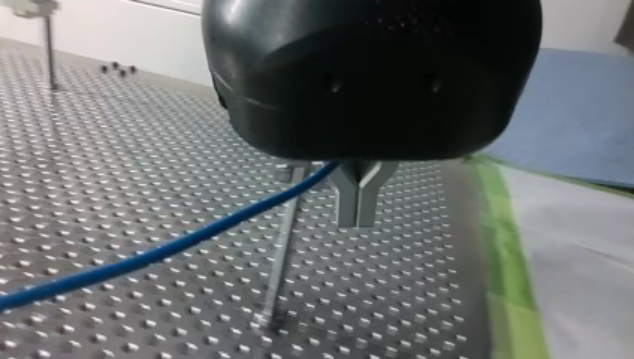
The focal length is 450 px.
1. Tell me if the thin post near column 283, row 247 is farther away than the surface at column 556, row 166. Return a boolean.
False
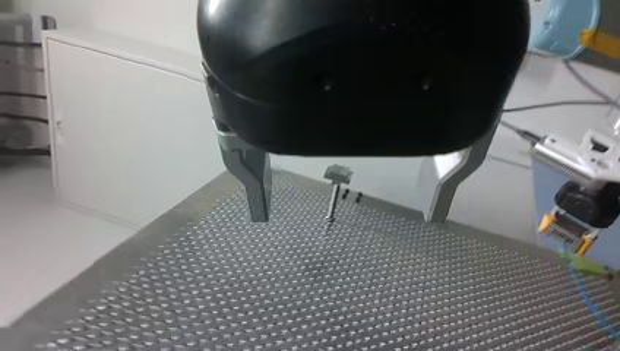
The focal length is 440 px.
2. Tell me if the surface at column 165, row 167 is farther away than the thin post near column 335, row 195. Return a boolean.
True
